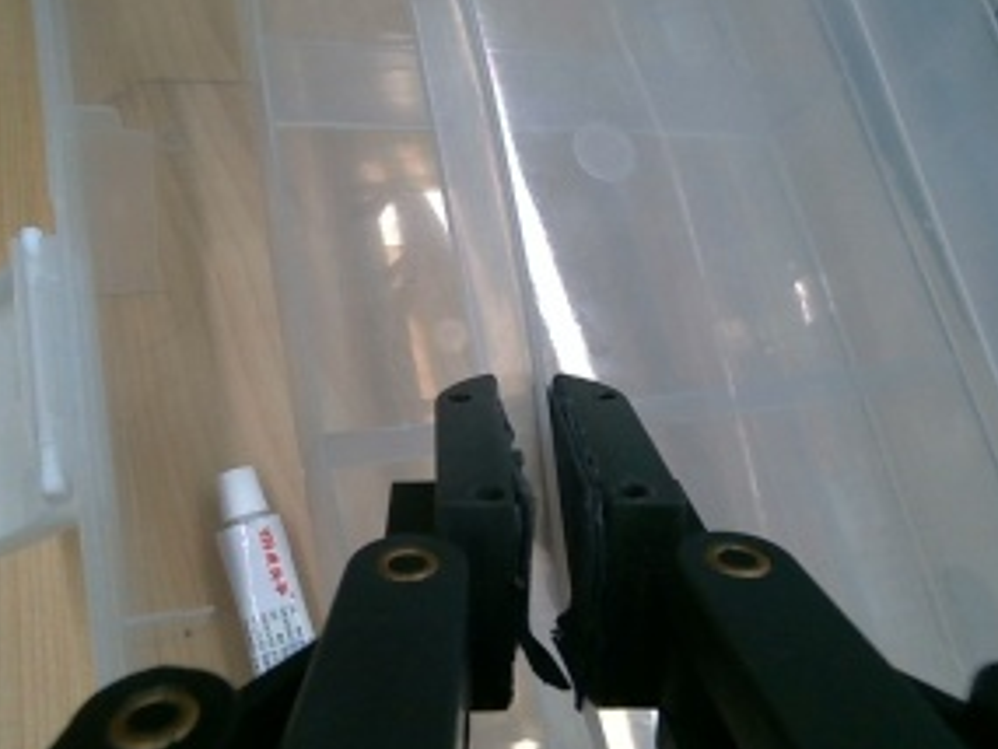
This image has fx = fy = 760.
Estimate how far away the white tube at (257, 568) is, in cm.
23.2
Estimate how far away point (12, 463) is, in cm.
18.2
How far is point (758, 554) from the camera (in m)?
0.072
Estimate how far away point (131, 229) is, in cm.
28.1
